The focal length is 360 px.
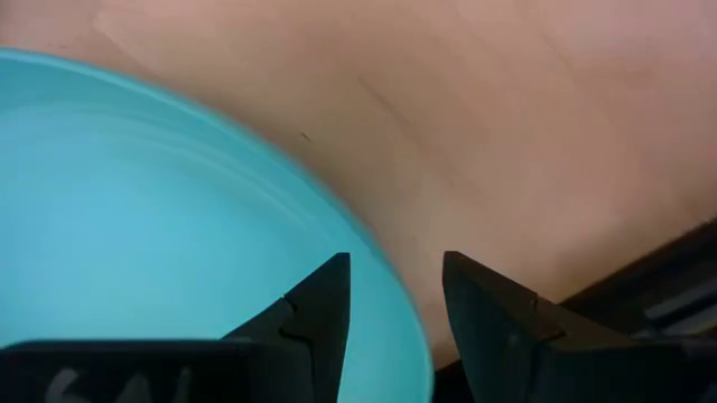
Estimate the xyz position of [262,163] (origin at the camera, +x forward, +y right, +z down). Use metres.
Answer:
(0.136, -0.037, -0.015)

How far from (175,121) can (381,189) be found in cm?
8.0

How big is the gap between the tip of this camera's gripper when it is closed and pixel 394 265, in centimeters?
4.8

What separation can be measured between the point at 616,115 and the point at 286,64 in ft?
0.36

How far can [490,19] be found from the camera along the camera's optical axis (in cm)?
10.6

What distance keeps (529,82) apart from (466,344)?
0.268 ft

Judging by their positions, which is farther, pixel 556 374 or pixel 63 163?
pixel 63 163

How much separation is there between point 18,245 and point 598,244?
0.825 feet

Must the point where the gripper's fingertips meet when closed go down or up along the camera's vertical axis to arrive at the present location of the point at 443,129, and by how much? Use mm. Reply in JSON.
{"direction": "up", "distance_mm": 44}

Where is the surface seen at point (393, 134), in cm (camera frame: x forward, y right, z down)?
(12.7, 1.2, -2.4)

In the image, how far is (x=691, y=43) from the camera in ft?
0.34

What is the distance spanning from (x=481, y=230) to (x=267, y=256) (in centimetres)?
9.1

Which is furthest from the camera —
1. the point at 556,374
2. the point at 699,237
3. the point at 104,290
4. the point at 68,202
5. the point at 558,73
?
the point at 104,290

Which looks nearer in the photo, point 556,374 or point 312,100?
point 556,374

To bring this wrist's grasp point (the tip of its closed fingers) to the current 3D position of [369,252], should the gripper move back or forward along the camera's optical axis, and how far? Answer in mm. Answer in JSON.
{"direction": "forward", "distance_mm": 38}

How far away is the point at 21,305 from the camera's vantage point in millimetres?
182

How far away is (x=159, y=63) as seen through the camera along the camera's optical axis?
0.12 metres

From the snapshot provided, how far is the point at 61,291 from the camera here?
0.18 metres

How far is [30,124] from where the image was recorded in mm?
133

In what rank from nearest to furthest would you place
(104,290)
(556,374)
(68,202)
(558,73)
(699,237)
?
1. (556,374)
2. (558,73)
3. (699,237)
4. (68,202)
5. (104,290)

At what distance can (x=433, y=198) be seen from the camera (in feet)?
0.45

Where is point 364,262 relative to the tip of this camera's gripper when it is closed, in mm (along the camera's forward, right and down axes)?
(41, -9, 6)

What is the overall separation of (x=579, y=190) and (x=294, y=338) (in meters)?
0.12

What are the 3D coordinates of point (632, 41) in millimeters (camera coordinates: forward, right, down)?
(105, 80, -48)

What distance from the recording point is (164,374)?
1.37 inches

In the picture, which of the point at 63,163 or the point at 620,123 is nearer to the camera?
the point at 620,123

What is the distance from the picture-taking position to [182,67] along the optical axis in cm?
12.3
